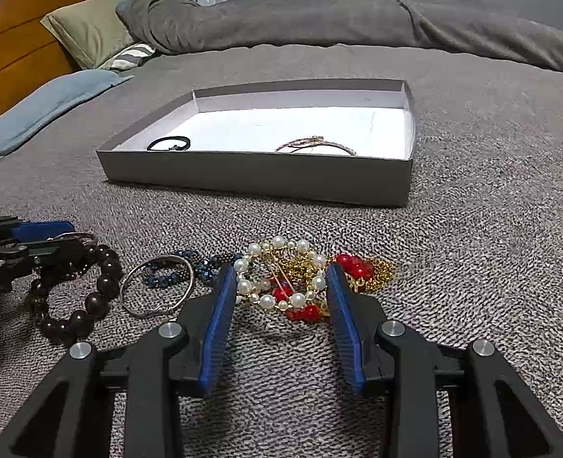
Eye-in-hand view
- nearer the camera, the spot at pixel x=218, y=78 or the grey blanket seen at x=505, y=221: grey blanket seen at x=505, y=221
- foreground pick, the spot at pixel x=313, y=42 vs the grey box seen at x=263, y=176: grey box seen at x=263, y=176
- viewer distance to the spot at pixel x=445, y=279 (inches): 5.3
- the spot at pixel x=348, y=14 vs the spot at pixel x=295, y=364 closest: spot at pixel x=295, y=364
